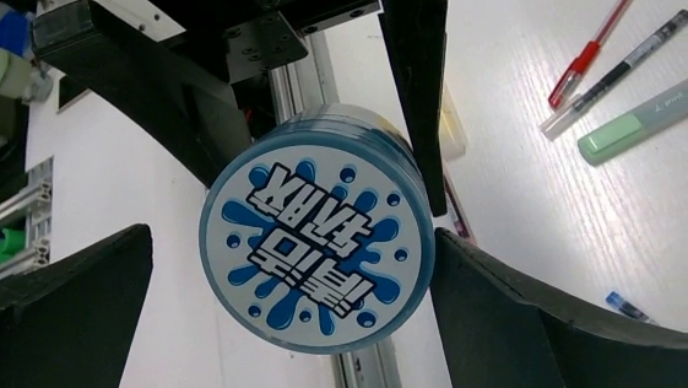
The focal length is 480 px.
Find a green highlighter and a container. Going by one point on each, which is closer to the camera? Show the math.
Green highlighter: pixel (661, 111), depth ≈ 37.2 cm
Container: pixel (318, 233), depth ≈ 12.7 cm
Depths: 12.7 < 37.2
Closer: container
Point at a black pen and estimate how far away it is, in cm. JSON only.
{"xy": [569, 113], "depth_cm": 41.9}
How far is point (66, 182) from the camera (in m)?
0.839
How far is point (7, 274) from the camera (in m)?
0.835
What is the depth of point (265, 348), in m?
0.524
